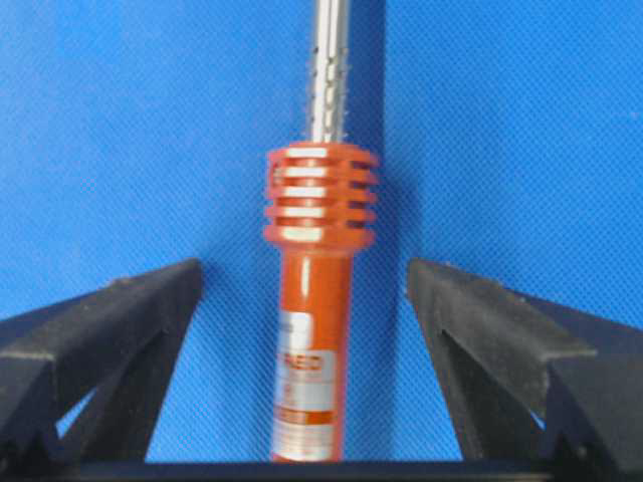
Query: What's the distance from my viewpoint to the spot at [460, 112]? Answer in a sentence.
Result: Seen from the camera, the spot at [460, 112] lies at a depth of 6.2 inches.
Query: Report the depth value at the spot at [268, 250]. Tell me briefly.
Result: The depth of the spot at [268, 250] is 6.3 inches.
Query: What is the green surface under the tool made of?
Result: The surface is blue, not green, and it looks like woven fabric.
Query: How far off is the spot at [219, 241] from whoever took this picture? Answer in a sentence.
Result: From the viewpoint of this photo, the spot at [219, 241] is 6.3 inches away.
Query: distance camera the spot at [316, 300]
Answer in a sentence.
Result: As far as I can tell, the spot at [316, 300] is 5.8 inches from the camera.
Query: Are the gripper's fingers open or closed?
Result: Open
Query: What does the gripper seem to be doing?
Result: Lining up to grasp a tool
